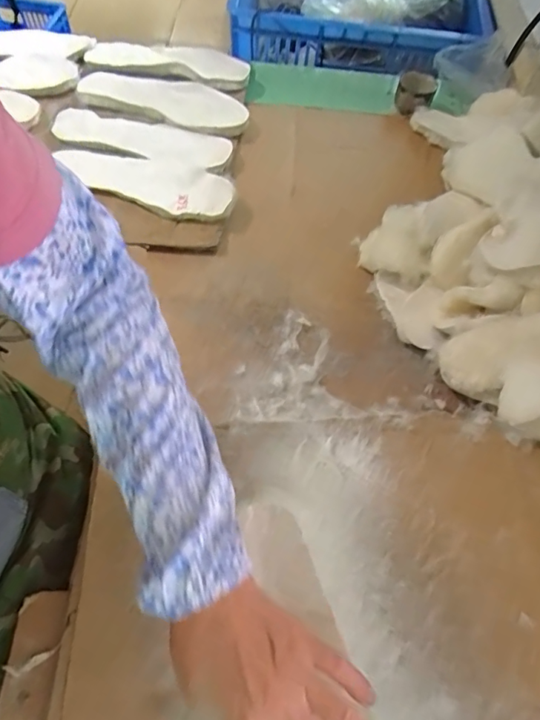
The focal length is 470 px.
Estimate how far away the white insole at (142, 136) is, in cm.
70.6
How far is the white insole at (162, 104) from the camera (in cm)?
74.5
